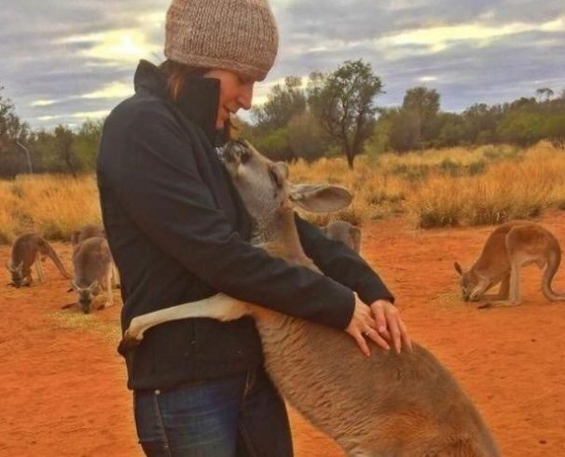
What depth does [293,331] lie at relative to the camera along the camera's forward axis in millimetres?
3025

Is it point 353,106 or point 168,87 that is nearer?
point 168,87

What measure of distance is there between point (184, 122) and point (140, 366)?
0.78 m

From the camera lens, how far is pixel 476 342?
8953mm

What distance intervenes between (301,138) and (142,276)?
149 ft

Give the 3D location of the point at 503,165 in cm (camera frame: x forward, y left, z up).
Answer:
(2609, -679, 194)

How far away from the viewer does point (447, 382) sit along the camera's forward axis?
3188 mm

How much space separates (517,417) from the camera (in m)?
6.63

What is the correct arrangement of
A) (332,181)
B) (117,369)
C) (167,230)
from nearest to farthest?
(167,230) → (117,369) → (332,181)

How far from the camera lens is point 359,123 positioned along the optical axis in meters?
38.3

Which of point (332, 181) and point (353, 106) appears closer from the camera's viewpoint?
point (332, 181)

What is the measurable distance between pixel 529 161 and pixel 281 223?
87.4 feet

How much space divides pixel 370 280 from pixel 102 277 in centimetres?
936

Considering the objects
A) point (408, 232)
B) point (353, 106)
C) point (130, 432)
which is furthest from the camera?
point (353, 106)

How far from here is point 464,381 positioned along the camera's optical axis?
300 inches

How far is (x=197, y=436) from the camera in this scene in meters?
2.66

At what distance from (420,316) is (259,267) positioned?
26.2 feet

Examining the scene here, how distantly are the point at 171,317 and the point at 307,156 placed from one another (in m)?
45.8

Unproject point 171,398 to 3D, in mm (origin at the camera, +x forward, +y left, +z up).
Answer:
(2646, 346, -531)

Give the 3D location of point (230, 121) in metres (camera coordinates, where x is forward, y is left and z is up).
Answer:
(3.12, 0.19, 0.39)

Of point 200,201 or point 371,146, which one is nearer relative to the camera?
point 200,201

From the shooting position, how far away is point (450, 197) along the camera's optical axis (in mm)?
18344

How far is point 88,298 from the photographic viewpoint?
38.0ft
